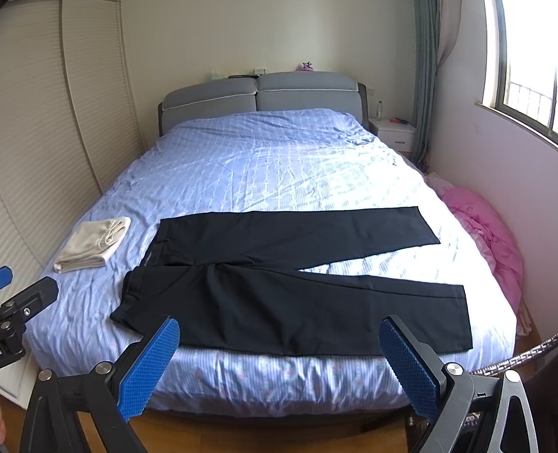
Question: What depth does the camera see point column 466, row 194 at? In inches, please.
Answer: roughly 53.8 inches

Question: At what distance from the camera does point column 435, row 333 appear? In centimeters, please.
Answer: roughly 44.3 centimeters

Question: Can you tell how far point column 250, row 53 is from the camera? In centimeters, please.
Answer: roughly 190.6 centimeters

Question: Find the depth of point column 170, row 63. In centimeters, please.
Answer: roughly 190.1 centimeters

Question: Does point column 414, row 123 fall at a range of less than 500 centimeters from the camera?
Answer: yes

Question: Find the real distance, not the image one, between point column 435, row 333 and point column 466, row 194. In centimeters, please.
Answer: roughly 144.0 centimeters

